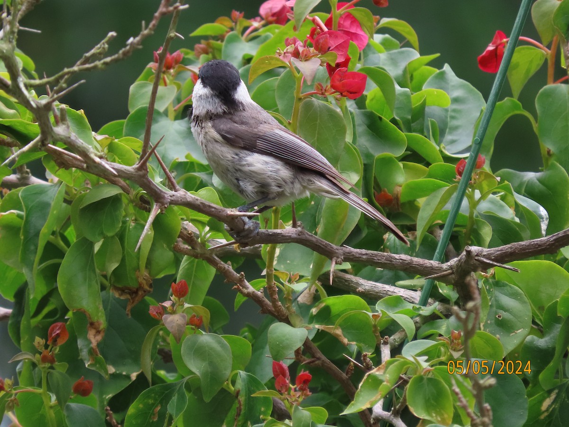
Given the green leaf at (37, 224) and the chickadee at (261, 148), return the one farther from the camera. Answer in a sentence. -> As for the green leaf at (37, 224) and the chickadee at (261, 148), the farther away is the chickadee.
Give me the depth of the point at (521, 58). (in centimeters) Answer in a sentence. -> The depth of the point at (521, 58) is 41.1 centimeters.
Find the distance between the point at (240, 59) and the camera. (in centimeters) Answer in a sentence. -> The depth of the point at (240, 59) is 44.8 centimeters.
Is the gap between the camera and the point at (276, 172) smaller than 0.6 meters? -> yep
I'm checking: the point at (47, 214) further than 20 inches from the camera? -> nope
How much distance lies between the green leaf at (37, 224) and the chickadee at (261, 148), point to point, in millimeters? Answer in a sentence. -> The estimated distance from the chickadee at (261, 148) to the green leaf at (37, 224) is 125 millimeters.
